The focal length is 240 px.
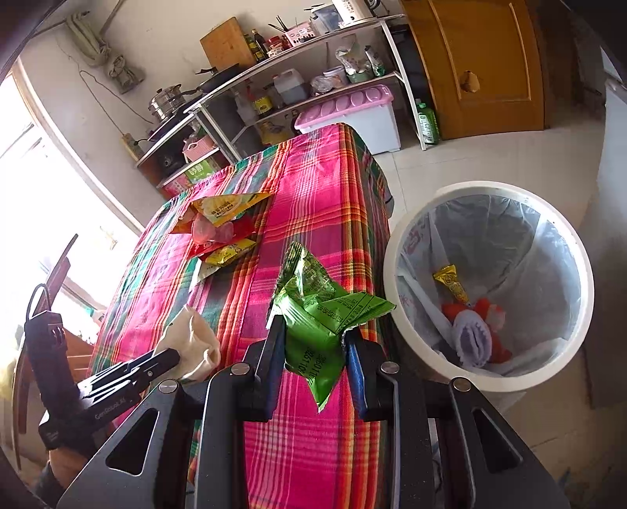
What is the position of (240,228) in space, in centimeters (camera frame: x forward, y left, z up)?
(29.3, 9.0, 4.4)

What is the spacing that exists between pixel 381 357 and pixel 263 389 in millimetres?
46

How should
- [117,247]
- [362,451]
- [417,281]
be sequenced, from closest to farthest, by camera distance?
[362,451] → [417,281] → [117,247]

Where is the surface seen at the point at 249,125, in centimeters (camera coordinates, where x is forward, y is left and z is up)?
(132.6, 40.4, 88.8)

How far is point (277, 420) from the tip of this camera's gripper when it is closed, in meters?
0.082

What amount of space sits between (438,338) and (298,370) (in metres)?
0.236

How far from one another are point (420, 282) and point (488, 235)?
131 mm

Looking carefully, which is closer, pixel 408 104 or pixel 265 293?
pixel 265 293

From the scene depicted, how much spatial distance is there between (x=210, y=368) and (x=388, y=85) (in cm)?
152.9

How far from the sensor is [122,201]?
1199 millimetres

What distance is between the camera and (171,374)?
0.614ft

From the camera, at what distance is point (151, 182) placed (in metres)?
1.401

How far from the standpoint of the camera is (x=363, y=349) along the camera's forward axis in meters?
0.090

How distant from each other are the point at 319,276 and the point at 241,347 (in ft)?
0.375

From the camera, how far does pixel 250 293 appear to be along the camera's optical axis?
0.234m

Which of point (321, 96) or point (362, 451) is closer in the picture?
point (362, 451)

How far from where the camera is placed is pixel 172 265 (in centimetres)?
35.8

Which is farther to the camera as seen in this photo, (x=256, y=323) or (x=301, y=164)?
(x=301, y=164)

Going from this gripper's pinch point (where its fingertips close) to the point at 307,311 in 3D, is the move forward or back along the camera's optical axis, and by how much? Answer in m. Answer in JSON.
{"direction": "back", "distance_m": 0.019}

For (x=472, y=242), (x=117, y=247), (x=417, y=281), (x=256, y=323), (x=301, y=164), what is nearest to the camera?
(x=256, y=323)

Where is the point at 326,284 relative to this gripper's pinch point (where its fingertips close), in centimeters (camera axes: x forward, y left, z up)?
(0.2, -0.7, 2.5)

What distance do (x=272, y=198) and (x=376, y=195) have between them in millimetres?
182

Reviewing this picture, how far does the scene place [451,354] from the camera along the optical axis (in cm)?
24.9

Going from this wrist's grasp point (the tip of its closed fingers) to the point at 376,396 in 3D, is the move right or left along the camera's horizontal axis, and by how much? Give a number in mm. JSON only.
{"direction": "right", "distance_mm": 20}

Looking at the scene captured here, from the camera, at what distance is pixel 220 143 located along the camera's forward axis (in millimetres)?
1169

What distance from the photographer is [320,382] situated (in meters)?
0.101

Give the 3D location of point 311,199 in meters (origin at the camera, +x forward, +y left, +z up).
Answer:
(0.282, 0.000, 0.076)
